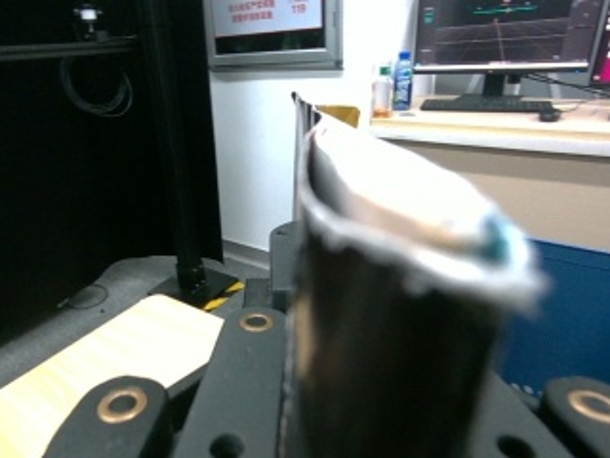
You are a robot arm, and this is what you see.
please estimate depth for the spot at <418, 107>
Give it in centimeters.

162.1

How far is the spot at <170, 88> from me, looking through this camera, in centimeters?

150.9

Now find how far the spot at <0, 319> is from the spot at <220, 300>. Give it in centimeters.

81.1

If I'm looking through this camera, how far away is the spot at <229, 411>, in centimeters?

5.7

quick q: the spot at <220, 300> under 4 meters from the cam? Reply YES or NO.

YES

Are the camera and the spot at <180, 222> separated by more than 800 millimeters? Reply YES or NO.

YES

